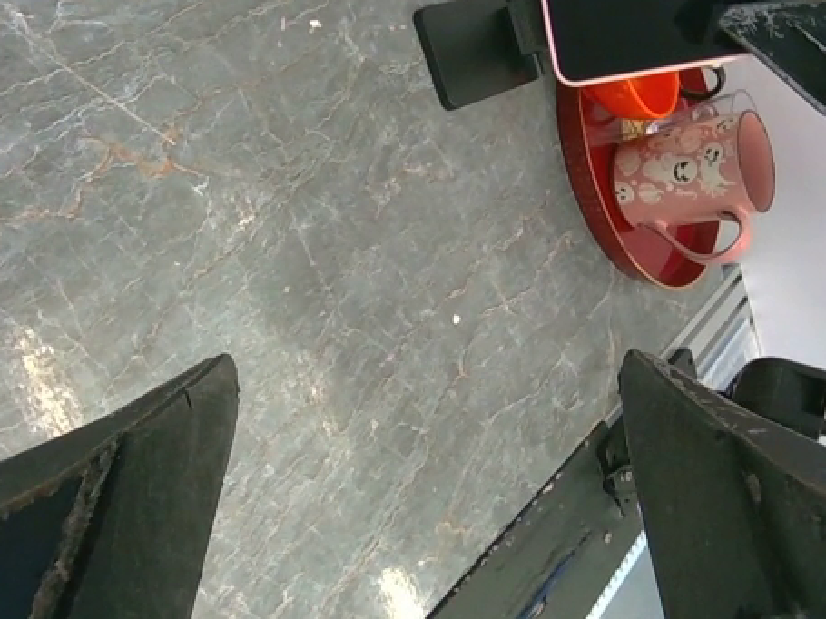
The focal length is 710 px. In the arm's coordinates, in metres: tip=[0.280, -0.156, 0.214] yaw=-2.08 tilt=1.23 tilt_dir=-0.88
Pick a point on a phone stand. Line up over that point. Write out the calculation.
Phone stand: at (485, 42)
Spot straight below the gripper: (76, 394)
Gap right in the image ~ 0.258 m
Gap up in the image ~ 0.261 m
Image right, in the arm's axes = (cos(yaw), sin(yaw)) = (cos(-2.08), sin(-2.08)) = (-0.487, -0.873)
Image up, in the arm's axes = (-sin(yaw), cos(yaw)) = (0.873, -0.487)
Move = gap right * image right + gap up * image up = 0.258 * (-0.487, -0.873) + 0.261 * (0.873, -0.487) = (0.102, -0.352) m
Goal = tip + move = (0.280, -0.156) + (0.102, -0.352) = (0.382, -0.508) m
Length of the move = sqrt(0.102**2 + (-0.352)**2) = 0.366 m
Lined up before moving (within 0.02 m)? 0.366 >= 0.02, so no
